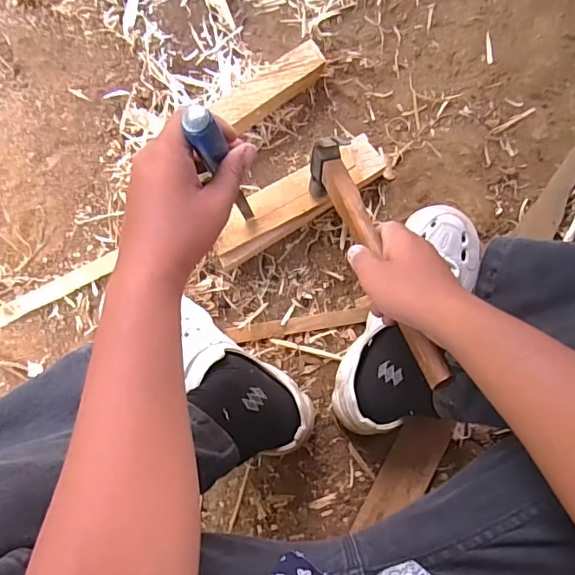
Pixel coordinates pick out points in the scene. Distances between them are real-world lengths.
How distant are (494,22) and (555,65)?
0.097m

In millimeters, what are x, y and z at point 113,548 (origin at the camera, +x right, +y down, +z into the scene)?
(-89, 133, 250)

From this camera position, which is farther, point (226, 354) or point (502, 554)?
point (226, 354)

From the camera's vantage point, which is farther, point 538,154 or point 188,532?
point 538,154

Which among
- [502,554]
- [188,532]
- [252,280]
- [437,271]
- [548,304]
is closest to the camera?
[188,532]

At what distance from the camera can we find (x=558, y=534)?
0.306 m

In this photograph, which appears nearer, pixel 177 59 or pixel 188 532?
pixel 188 532

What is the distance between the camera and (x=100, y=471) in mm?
273

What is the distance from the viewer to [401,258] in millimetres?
397

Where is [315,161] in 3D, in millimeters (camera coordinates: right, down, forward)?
(30, -134, 522)

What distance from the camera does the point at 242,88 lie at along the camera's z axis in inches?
23.19

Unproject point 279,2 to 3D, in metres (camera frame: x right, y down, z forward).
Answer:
(-0.011, -0.377, 0.647)

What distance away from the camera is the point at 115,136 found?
625mm

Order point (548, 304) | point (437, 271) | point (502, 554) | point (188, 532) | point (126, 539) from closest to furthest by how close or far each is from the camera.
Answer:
point (126, 539) → point (188, 532) → point (502, 554) → point (437, 271) → point (548, 304)

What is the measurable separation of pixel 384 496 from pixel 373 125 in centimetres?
47.1

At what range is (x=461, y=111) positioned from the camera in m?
0.628

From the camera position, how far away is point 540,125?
63.2 centimetres

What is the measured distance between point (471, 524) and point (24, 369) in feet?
1.662

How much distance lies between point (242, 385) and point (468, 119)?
17.24 inches

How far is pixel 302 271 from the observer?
2.022 feet

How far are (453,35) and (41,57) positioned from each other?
543mm

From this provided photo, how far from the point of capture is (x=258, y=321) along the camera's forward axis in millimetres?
617

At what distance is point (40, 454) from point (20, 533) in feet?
0.191
